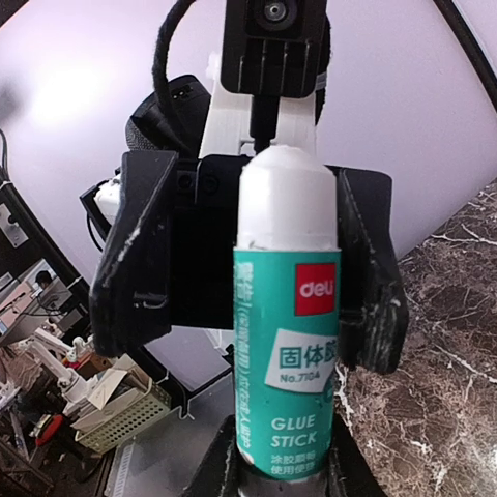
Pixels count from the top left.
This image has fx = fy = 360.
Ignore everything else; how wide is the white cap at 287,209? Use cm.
Looks like 2 cm.

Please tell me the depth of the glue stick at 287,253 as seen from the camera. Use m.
Its depth is about 0.07 m.

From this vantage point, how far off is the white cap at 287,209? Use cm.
Roughly 7 cm.

